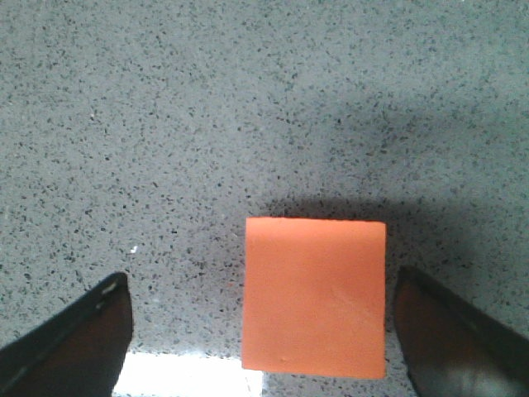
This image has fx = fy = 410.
Compute the distance between the fingertips and the orange block. Answer in a sentence.
Distance from the claw tips to the orange block is estimated at 2.2 inches.
